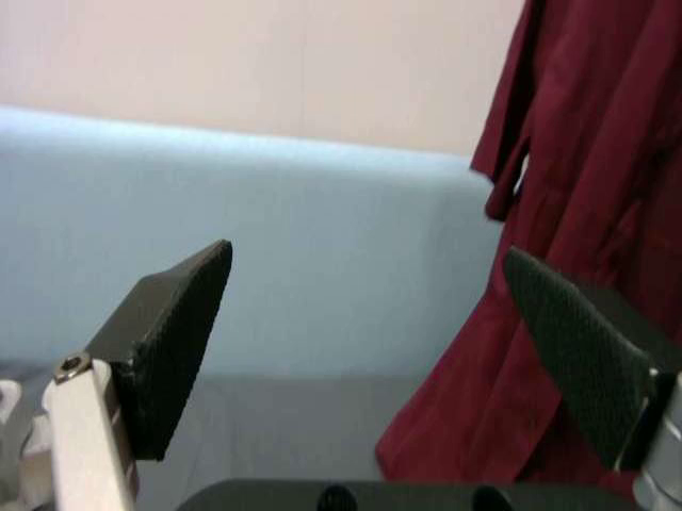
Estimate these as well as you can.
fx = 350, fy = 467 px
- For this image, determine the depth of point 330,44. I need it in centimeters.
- 73.7 cm
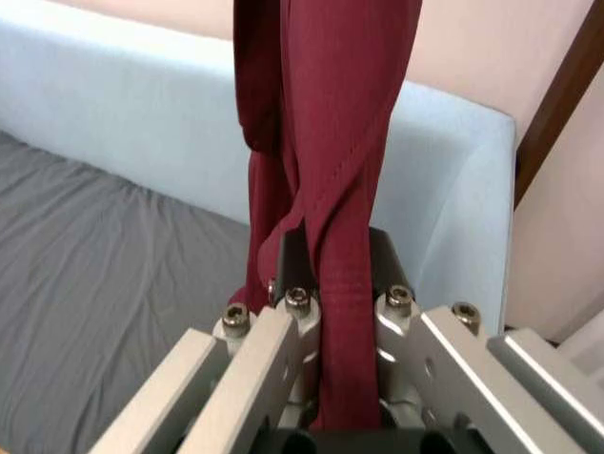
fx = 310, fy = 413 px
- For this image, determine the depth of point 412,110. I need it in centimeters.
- 67.9 cm
